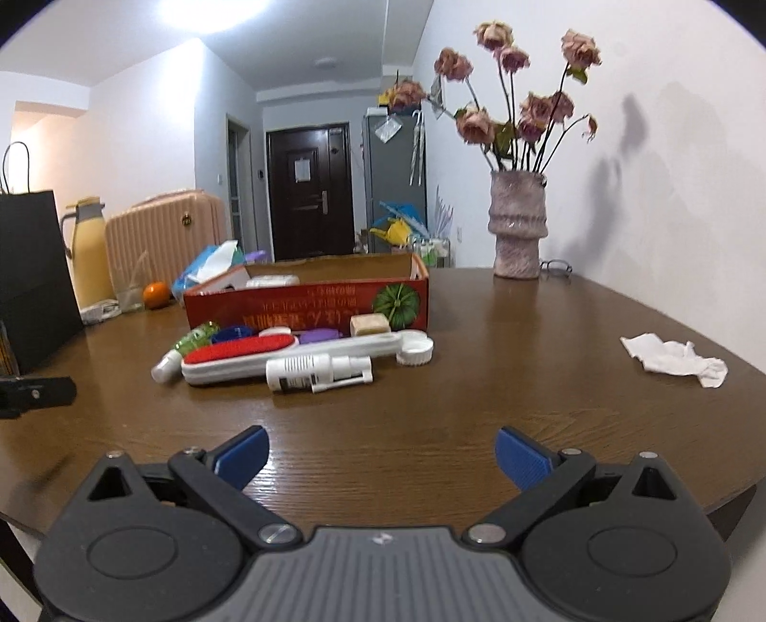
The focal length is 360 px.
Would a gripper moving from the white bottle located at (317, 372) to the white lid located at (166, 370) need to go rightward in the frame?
no
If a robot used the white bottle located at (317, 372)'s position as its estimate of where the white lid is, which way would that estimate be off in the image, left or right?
right
